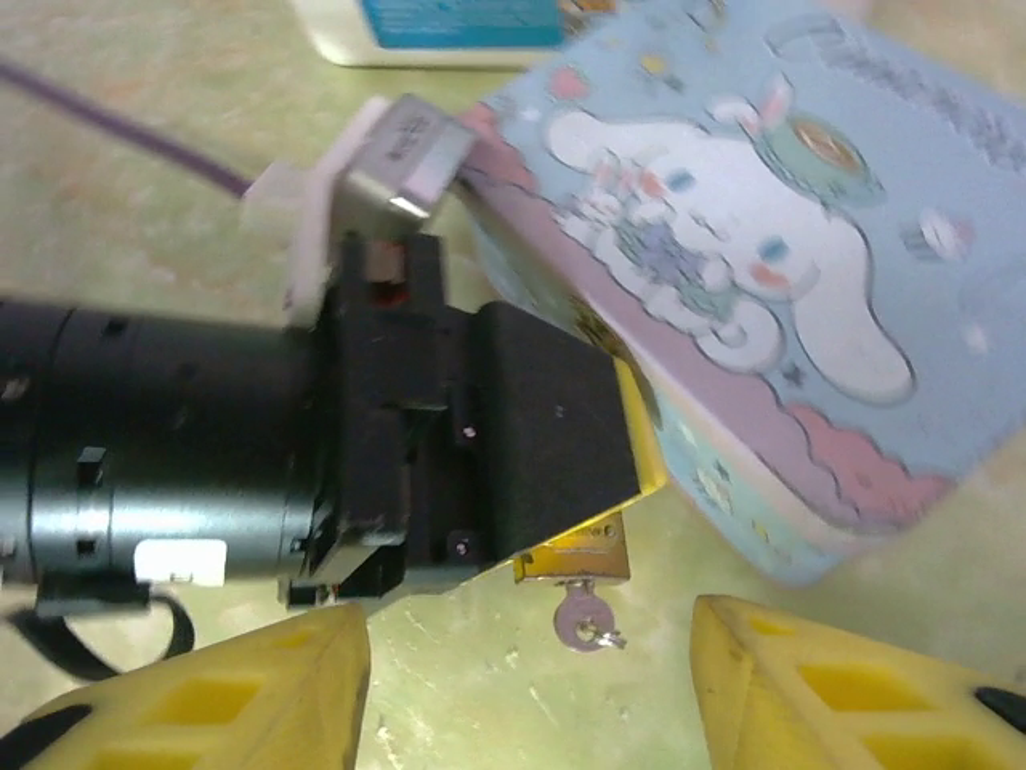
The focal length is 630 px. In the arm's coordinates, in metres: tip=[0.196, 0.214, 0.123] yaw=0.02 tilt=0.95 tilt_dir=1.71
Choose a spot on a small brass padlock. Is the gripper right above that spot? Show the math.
Small brass padlock: pixel (576, 554)
Spot straight below the gripper: (591, 681)
Error right in the image: about 0.002 m
Error up in the image: about 0.027 m
Image right, in the arm's axes = (cos(yaw), sin(yaw)) = (cos(0.02), sin(0.02)) = (1.000, 0.020)
Image up, in the arm's axes = (-sin(yaw), cos(yaw)) = (-0.020, 1.000)
Move = error right * image right + error up * image up = 0.002 * (1.000, 0.020) + 0.027 * (-0.020, 1.000) = (0.001, 0.027) m
Target = tip + move = (0.196, 0.214) + (0.001, 0.027) = (0.197, 0.241) m
Distance to move = sqrt(0.001^2 + 0.027^2) = 0.027 m
Lined up (within 0.02 m)? 0.027 >= 0.02, so no
